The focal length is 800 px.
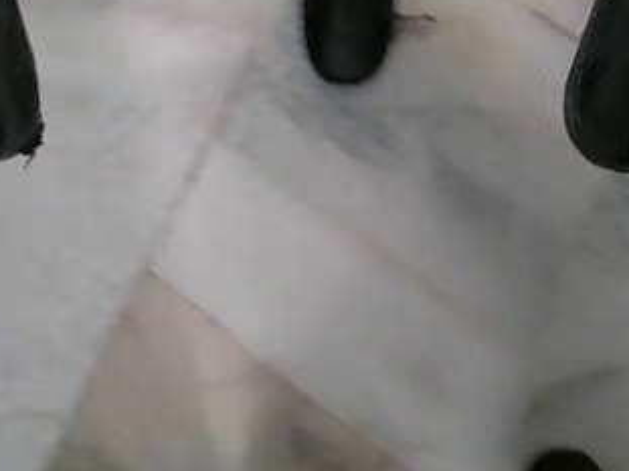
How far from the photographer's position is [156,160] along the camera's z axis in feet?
2.019

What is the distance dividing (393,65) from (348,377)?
240 mm

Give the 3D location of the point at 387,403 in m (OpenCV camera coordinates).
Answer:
(0.056, 0.128, 0.625)

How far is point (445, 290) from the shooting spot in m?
0.621

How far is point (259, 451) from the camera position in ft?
2.055

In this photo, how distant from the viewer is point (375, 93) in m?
0.613

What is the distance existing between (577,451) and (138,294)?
1.167 feet

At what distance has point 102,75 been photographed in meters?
0.612

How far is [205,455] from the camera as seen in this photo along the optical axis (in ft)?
2.055

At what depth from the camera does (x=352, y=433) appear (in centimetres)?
62.6

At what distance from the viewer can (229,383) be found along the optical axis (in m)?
0.624

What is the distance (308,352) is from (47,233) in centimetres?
22.1

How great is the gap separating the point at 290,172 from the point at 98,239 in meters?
0.157

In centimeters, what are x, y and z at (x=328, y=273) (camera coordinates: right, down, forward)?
(1.1, 2.9, 62.0)

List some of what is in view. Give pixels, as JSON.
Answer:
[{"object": "marble floor", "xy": [312, 300]}]
